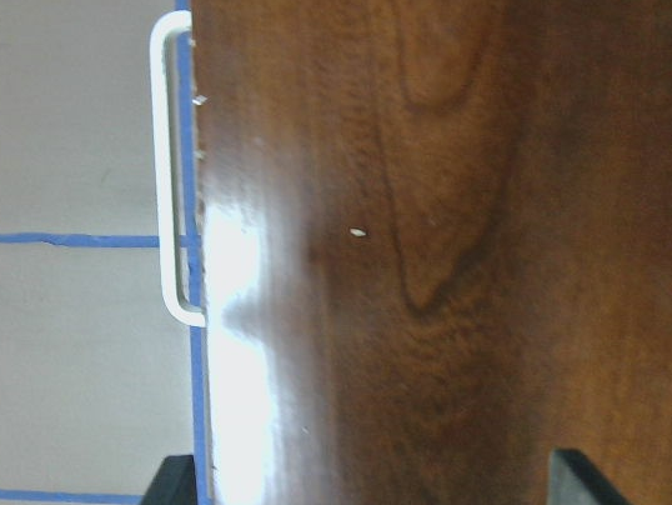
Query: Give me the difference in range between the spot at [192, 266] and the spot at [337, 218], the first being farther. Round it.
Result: 9 inches
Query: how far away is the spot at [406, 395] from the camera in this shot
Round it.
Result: 11 inches
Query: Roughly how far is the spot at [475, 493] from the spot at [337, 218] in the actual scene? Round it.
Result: 6 inches
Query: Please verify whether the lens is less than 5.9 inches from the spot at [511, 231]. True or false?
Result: False
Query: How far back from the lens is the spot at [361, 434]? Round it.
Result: 11 inches
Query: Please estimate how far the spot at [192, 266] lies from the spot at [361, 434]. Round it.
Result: 10 inches
